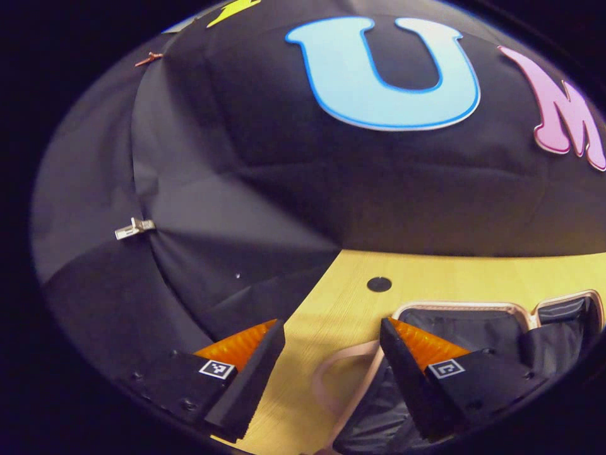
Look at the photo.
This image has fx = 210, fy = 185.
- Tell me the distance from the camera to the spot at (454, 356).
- approximately 6.2 centimetres
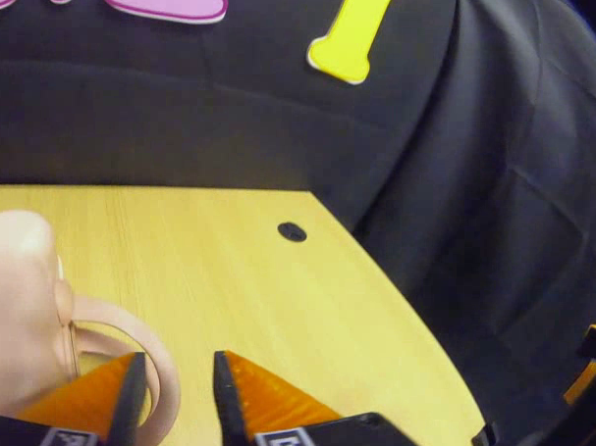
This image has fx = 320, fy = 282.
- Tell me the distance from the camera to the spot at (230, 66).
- approximately 40.5 centimetres
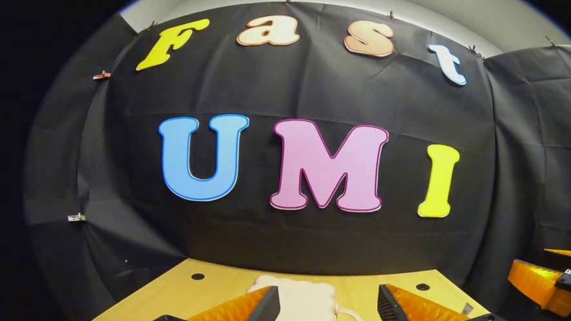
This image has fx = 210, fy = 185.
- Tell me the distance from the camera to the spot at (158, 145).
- approximately 68.8 centimetres
